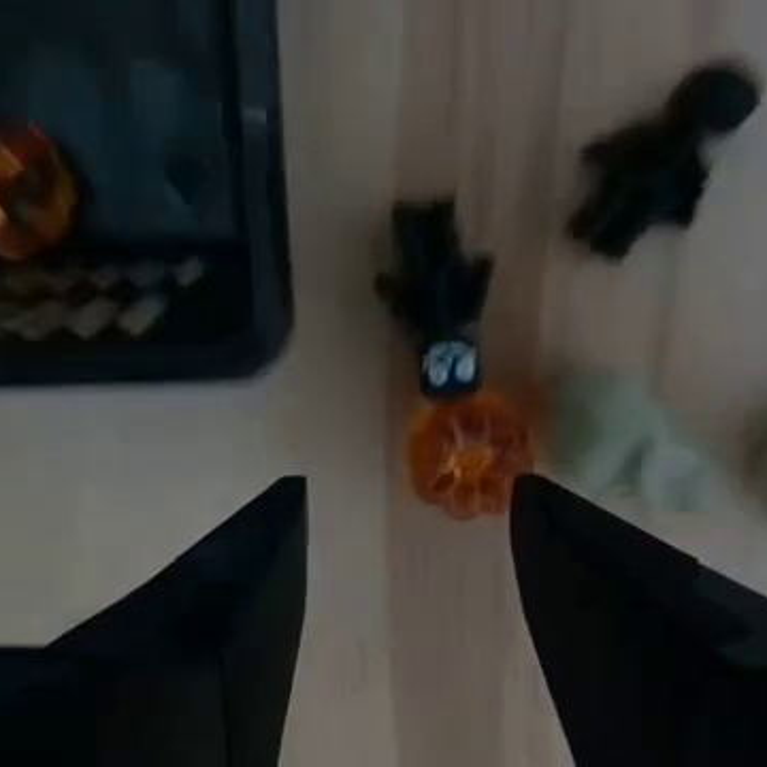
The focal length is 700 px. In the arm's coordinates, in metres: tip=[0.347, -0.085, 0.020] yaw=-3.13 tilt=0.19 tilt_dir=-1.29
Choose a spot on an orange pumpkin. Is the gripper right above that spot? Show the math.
Orange pumpkin: pixel (463, 450)
Where the gripper would land: (402, 466)
Error right in the picture ≈ 0.011 m
Error up in the picture ≈ 0.004 m
Picture right, in the arm's axes = (cos(yaw), sin(yaw)) = (cos(-3.13), sin(-3.13)) = (-1.000, -0.012)
Picture up, in the arm's axes = (-sin(yaw), cos(yaw)) = (0.012, -1.000)
Move = error right · picture right + error up · picture up = 0.011 · (-1.000, -0.012) + 0.004 · (0.012, -1.000) = (-0.011, -0.004) m
Target = tip + move = (0.347, -0.085) + (-0.011, -0.004) = (0.336, -0.089) m
Length of the move = √((-0.011)² + (-0.004)²) = 0.012 m
Lined up (within 0.02 m)? 0.012 < 0.02, so yes
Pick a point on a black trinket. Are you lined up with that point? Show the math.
Black trinket: pixel (439, 282)
Where the gripper would land: (402, 466)
Error right in the picture ≈ 0.005 m
Error up in the picture ≈ 0.035 m
Picture right, in the arm's axes = (cos(yaw), sin(yaw)) = (cos(-3.13), sin(-3.13)) = (-1.000, -0.012)
Picture up, in the arm's axes = (-sin(yaw), cos(yaw)) = (0.012, -1.000)
Move = error right · picture right + error up · picture up = 0.005 · (-1.000, -0.012) + 0.035 · (0.012, -1.000) = (-0.005, -0.035) m
Target = tip + move = (0.347, -0.085) + (-0.005, -0.035) = (0.342, -0.120) m
Length of the move = √((-0.005)² + (-0.035)²) = 0.035 m
Lined up (within 0.02 m)? 0.035 ≥ 0.02, so no
